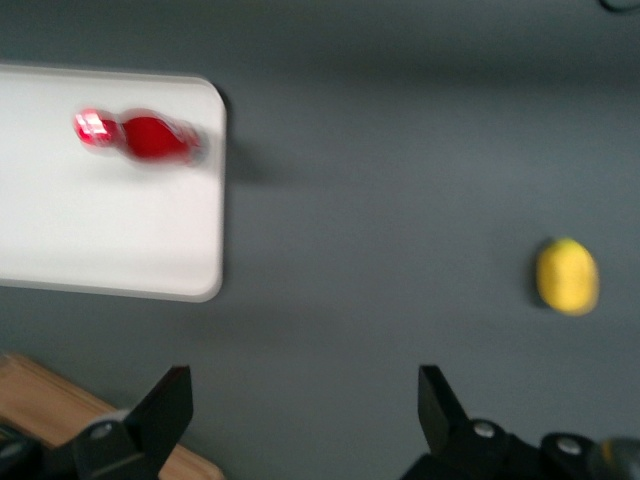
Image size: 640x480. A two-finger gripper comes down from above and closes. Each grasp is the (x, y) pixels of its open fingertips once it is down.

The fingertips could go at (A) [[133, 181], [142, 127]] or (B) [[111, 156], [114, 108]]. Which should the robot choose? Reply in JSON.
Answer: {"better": "B", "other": "slips"}

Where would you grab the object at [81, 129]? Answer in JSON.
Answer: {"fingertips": [[120, 162], [127, 106]]}

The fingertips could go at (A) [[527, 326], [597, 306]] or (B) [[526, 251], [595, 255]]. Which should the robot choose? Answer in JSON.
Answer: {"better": "B", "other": "misses"}

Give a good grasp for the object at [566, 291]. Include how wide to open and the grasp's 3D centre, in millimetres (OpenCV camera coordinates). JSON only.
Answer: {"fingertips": [[524, 267], [594, 279]], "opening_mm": 86, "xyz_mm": [282, 40, 460]}

